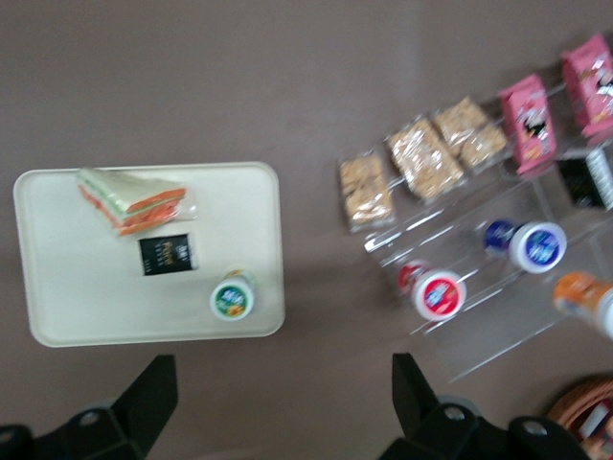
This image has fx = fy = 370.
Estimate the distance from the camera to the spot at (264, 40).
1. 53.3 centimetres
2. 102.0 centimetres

1.

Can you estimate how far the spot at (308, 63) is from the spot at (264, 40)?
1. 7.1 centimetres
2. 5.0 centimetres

1.

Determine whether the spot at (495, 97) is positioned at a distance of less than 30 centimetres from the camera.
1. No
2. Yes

1.

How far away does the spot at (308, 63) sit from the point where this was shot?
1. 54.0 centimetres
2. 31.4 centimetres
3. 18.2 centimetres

1.

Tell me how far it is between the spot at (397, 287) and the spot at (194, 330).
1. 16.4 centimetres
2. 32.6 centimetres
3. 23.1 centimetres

2.

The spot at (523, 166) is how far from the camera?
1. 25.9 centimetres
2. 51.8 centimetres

2.

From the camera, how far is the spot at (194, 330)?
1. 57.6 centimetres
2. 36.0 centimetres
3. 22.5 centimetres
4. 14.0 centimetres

1.

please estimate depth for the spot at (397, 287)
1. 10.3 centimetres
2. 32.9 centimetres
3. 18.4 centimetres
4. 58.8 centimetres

4.

